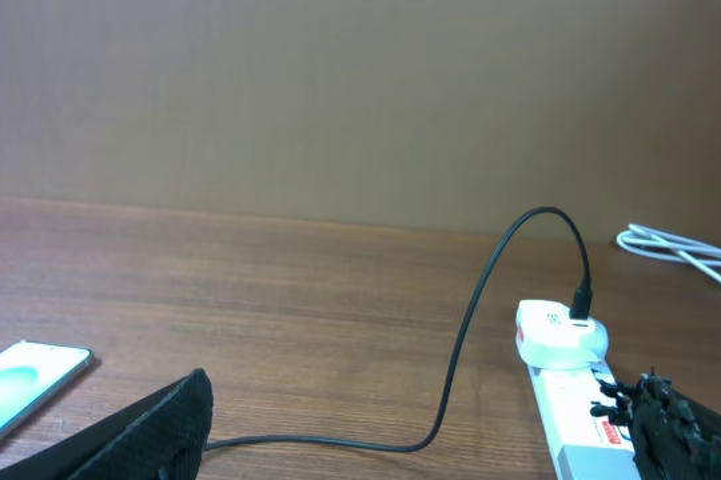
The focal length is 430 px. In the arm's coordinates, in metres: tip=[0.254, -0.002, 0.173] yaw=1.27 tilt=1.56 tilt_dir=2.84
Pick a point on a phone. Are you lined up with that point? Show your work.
Phone: pixel (39, 366)
Going straight down, the gripper lands: below the picture
Gap right in the picture ≈ -0.272 m
Gap up in the picture ≈ 0.176 m
Picture right, in the arm's axes = (cos(yaw), sin(yaw)) = (cos(1.27), sin(1.27)) = (0.296, 0.955)
Picture up, in the arm's axes = (-sin(yaw), cos(yaw)) = (-0.955, 0.296)
Move = gap right × picture right + gap up × picture up = -0.272 × (0.296, 0.955) + 0.176 × (-0.955, 0.296) = (-0.249, -0.208) m
Goal = tip + move = (0.254, -0.002) + (-0.249, -0.208) = (0.005, -0.210) m
Length of the move = √((-0.249)² + (-0.208)²) = 0.324 m
Lined up (within 0.02 m)? 0.324 ≥ 0.02, so no
